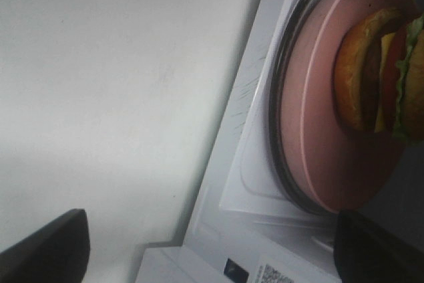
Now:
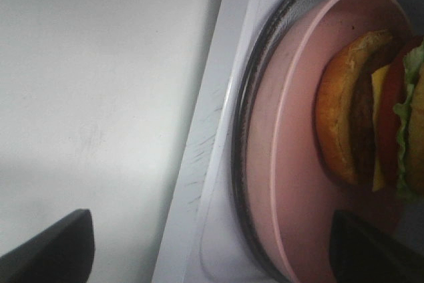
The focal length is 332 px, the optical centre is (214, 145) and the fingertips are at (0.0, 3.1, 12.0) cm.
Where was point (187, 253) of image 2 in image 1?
[232, 162]
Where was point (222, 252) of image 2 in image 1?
[256, 173]
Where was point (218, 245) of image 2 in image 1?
[253, 166]
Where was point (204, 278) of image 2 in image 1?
[242, 185]
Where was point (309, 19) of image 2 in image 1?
out of view
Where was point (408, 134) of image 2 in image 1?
[405, 84]
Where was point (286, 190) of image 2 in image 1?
[311, 136]
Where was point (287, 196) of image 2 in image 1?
[311, 141]
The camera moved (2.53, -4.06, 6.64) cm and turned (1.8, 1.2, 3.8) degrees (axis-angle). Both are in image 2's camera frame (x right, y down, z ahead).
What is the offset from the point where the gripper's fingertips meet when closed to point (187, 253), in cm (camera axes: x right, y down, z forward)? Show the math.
In image 1: (232, 162)
Lens distortion: small
Corrected for the turn = (232, 162) rotated by (-1.8, -1.2, -3.8) degrees = (227, 171)
Disparity in y = 171 - 253 = -82 px
Pixels from centre = 171 - 145 = 26 px
Depth = (focal length * move down - pixels from centre * move ahead) / disparity = (332 * (-4.06) - 26 * 6.64) / (-82) = (-1347.92 - 172.64) / (-82) = -1520.56 / (-82) = 18.5 cm
Right of the camera = (x - centre x) * depth / focal length = (187 - 214) * 18.5 / 332 = -1.5 cm
Down from the camera = (y - centre y) * depth / focal length = (253 - 145) * 18.5 / 332 = 6.0 cm
Offset = (right, down, depth) - fingertips = (-1.5, 6.0, 18.5) - (0.0, 3.1, 12.0) = (-1.5, 2.9, 6.5) cm
Between the fingers? no
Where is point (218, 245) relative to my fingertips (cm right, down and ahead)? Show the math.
In image 1: (253, 166)
Lens distortion: small
Corrected for the turn = (253, 166) rotated by (-1.8, -1.2, -3.8) degrees = (248, 174)
Disparity in y = 174 - 245 = -71 px
Pixels from centre = 174 - 145 = 29 px
Depth = (focal length * move down - pixels from centre * move ahead) / disparity = (332 * (-4.06) - 29 * 6.64) / (-71) = (-1347.92 - 192.56) / (-71) = -1540.48 / (-71) = 21.7 cm
Right of the camera = (x - centre x) * depth / focal length = (218 - 214) * 21.7 / 332 = 0.3 cm
Down from the camera = (y - centre y) * depth / focal length = (245 - 145) * 21.7 / 332 = 6.5 cm
Offset = (right, down, depth) - fingertips = (0.3, 6.5, 21.7) - (0.0, 3.1, 12.0) = (0.3, 3.4, 9.7) cm
Between the fingers? no
